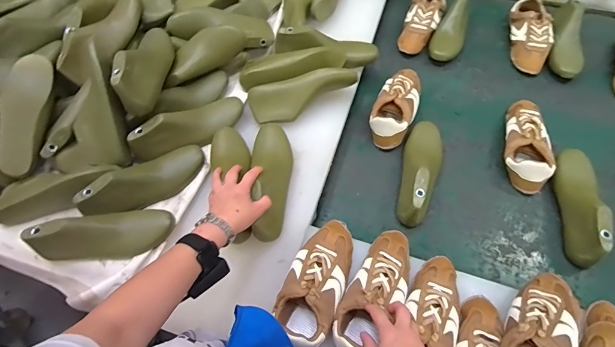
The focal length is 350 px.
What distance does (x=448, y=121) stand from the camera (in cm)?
81.3

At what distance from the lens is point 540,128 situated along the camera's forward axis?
2.412ft

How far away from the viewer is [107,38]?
72.7 cm

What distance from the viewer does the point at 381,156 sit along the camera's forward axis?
2.526ft

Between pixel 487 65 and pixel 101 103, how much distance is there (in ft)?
2.94

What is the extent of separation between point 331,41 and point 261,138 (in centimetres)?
29.2

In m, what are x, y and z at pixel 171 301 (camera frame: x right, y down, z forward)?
(-0.169, 0.158, 0.430)

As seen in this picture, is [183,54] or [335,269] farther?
[183,54]

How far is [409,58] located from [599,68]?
473mm

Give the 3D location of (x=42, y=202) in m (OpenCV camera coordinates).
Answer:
(-0.487, 0.052, 0.637)

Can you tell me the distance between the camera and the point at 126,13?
0.75 m

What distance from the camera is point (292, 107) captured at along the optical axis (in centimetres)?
74.4

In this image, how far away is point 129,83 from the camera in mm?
629

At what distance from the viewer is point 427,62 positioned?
2.966 ft

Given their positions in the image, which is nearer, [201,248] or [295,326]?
[201,248]

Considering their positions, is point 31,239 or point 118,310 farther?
point 31,239

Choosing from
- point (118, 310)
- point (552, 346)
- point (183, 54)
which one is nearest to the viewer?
point (118, 310)

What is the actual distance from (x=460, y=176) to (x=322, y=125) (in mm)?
314

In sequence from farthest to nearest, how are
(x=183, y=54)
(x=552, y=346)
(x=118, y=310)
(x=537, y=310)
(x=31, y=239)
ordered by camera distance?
(x=183, y=54) → (x=31, y=239) → (x=537, y=310) → (x=552, y=346) → (x=118, y=310)

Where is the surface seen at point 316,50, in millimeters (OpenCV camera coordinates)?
(21, -273, 773)

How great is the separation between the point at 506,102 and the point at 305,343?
70.9 cm

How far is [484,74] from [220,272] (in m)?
0.79

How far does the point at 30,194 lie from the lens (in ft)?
2.08
